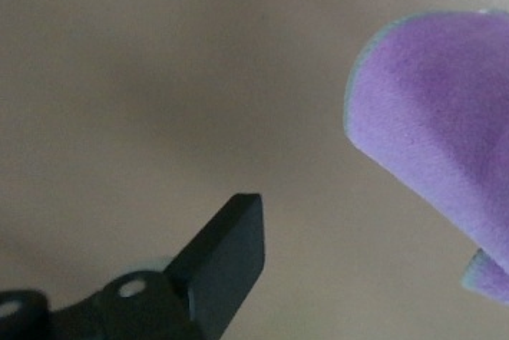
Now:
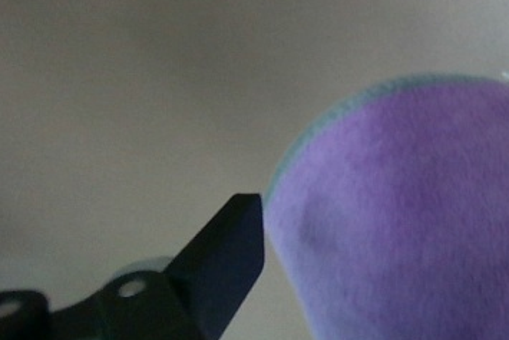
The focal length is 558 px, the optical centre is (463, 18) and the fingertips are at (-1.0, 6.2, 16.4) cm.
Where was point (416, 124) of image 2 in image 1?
[421, 38]
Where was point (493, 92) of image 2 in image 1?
[472, 16]
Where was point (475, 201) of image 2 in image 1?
[474, 69]
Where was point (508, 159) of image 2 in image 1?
[492, 47]
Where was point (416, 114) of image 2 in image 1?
[419, 33]
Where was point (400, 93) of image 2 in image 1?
[405, 25]
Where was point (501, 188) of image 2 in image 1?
[491, 61]
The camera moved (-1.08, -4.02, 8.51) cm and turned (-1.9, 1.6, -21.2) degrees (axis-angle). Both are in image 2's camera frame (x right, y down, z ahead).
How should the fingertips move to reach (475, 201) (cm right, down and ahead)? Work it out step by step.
Match in image 1: (474, 69)
Lens distortion: small
Corrected for the turn = (474, 69) rotated by (1.9, -1.6, 21.2) degrees = (443, 48)
Shift in y = 48 - 201 = -153 px
Pixels from centre = 48 - 18 = 30 px
Depth = (focal length * move down - pixels from centre * move ahead) / shift = (558 * (-4.02) - 30 * 8.51) / (-153) = (-2243.16 - 255.3) / (-153) = -2498.46 / (-153) = 16.3 cm
Right of the camera = (x - centre x) * depth / focal length = (475 - 463) * 16.3 / 558 = 0.4 cm
Down from the camera = (y - centre y) * depth / focal length = (201 - 18) * 16.3 / 558 = 5.3 cm
Offset = (right, down, depth) - fingertips = (0.4, 5.3, 16.3) - (-1.0, 6.2, 16.4) = (1.4, -0.9, -0.1) cm
Between the fingers? yes
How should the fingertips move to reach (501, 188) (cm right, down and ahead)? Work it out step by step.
Match in image 1: (491, 61)
Lens distortion: small
Corrected for the turn = (491, 61) rotated by (1.9, -1.6, 21.2) degrees = (462, 47)
Shift in y = 47 - 188 = -141 px
Pixels from centre = 47 - 18 = 29 px
Depth = (focal length * move down - pixels from centre * move ahead) / shift = (558 * (-4.02) - 29 * 8.51) / (-141) = (-2243.16 - 246.79) / (-141) = -2489.95 / (-141) = 17.7 cm
Right of the camera = (x - centre x) * depth / focal length = (501 - 463) * 17.7 / 558 = 1.2 cm
Down from the camera = (y - centre y) * depth / focal length = (188 - 18) * 17.7 / 558 = 5.4 cm
Offset = (right, down, depth) - fingertips = (1.2, 5.4, 17.7) - (-1.0, 6.2, 16.4) = (2.2, -0.8, 1.3) cm
Between the fingers? maybe
